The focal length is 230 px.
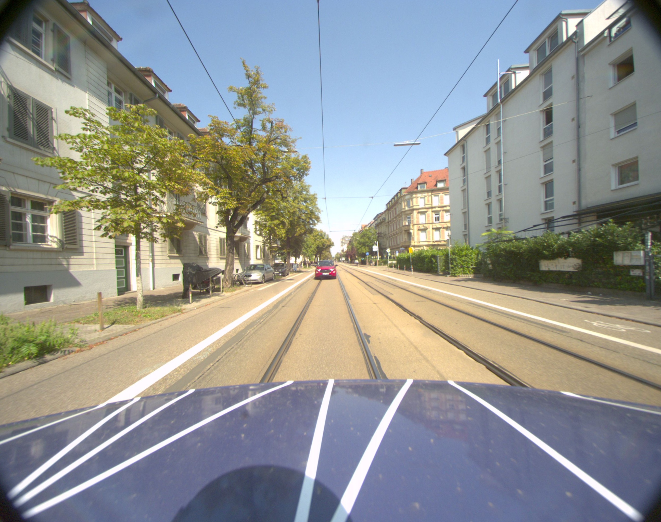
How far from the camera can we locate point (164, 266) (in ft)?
45.9

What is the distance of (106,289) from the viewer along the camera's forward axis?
10.1 m

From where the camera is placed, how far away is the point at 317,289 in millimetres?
13137

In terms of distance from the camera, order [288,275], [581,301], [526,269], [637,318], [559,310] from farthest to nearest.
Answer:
[288,275] → [526,269] → [581,301] → [559,310] → [637,318]

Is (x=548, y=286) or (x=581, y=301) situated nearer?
(x=581, y=301)

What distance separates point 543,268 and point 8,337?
56.1 feet

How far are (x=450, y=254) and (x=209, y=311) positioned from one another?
58.9ft

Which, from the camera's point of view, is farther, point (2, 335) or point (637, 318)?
point (637, 318)

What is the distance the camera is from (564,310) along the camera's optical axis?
7.70 metres

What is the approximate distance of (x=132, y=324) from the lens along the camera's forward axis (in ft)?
20.7

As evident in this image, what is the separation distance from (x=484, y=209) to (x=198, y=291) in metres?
26.5

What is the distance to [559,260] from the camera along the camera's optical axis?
33.7 feet

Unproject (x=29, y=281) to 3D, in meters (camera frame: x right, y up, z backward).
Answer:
(-9.85, -0.59, -7.56)

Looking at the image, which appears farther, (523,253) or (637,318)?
(523,253)

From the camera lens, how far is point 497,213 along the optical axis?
22.2m

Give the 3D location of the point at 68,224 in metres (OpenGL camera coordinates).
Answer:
(-9.84, 1.46, -8.68)

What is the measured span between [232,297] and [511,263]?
15004mm

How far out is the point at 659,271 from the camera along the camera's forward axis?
7.32 metres

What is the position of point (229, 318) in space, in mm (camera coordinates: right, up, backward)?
(-3140, -1671, -7120)

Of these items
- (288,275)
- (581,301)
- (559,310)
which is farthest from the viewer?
(288,275)

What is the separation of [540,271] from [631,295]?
11.5 ft

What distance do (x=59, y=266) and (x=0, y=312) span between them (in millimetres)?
2048

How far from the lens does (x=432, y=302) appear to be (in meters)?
9.01
